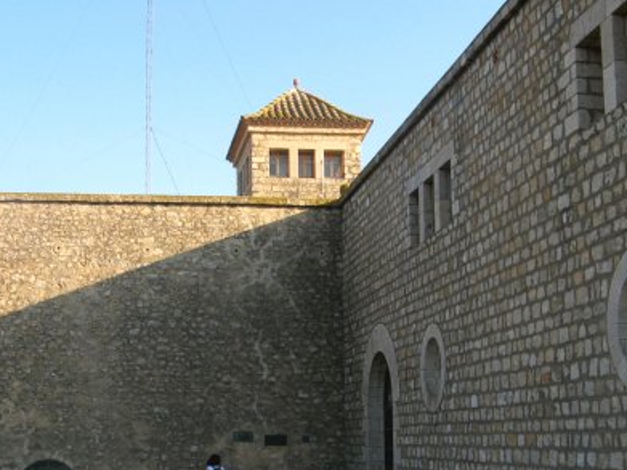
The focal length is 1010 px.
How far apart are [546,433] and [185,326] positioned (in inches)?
429

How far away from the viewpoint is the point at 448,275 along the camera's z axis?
13.2 metres

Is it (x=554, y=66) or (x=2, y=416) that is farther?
(x=2, y=416)

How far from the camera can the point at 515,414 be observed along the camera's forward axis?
10.8 metres

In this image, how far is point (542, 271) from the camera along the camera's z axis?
1020 cm

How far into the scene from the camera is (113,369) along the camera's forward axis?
1932 centimetres

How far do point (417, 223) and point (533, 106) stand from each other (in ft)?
15.9

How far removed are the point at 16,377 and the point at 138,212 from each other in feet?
13.0

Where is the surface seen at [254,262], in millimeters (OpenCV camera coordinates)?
(-1194, 551, 20375)

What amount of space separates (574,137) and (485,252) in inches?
102

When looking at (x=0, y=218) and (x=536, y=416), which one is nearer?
(x=536, y=416)

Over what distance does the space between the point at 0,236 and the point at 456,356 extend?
35.2ft

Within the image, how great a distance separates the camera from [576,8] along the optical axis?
31.8ft

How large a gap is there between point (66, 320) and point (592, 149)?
42.1 feet

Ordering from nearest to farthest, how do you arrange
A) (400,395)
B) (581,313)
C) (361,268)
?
(581,313)
(400,395)
(361,268)

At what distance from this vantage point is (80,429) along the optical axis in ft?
62.3

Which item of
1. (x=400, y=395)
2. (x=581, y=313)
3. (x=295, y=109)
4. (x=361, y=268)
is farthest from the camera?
(x=295, y=109)

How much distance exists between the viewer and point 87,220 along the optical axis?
20150 mm

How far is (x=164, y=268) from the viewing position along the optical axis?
20.0 m

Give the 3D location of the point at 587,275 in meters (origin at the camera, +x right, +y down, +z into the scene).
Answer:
(2.52, 0.37, 9.20)

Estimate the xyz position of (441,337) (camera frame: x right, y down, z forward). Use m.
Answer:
(1.71, 1.37, 13.39)

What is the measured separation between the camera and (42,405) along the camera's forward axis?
19022 mm

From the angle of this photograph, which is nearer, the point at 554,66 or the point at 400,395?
the point at 554,66
